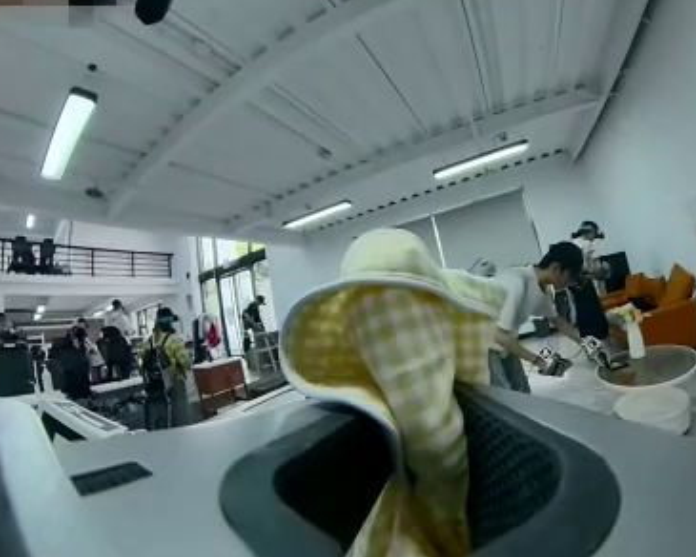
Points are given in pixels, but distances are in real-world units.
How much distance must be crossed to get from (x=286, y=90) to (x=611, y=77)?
9.693ft

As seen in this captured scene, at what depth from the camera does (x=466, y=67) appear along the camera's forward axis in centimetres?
189.3

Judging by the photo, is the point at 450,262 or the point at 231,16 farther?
the point at 450,262

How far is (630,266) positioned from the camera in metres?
2.555

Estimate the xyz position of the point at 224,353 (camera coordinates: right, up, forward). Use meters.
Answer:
(-3.130, -1.878, 7.282)

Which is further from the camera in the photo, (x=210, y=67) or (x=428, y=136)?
(x=428, y=136)

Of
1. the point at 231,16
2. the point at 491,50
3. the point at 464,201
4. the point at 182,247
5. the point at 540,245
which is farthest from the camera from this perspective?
the point at 182,247

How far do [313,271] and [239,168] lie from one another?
2781 millimetres

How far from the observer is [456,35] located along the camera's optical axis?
1.559 meters

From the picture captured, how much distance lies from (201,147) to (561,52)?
11.501 ft

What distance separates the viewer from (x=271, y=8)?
1324 mm

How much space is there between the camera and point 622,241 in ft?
8.558

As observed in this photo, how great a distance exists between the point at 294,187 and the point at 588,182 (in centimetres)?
439.8

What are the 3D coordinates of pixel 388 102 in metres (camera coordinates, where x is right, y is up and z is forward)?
(0.298, 1.607, 2.337)

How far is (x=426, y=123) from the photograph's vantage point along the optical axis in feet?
8.876

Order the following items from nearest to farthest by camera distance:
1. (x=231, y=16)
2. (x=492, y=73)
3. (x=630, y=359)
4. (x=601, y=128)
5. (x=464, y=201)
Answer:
(x=630, y=359) → (x=231, y=16) → (x=492, y=73) → (x=601, y=128) → (x=464, y=201)

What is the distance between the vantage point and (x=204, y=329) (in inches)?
302.30

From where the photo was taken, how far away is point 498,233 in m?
4.290

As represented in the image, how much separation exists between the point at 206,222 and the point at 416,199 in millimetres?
3487

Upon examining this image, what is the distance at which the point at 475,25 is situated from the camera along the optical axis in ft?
4.772

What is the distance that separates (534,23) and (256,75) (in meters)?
2.055

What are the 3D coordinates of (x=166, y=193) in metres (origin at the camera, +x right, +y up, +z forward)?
(-2.348, 1.004, 3.486)

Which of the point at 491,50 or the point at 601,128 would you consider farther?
the point at 601,128
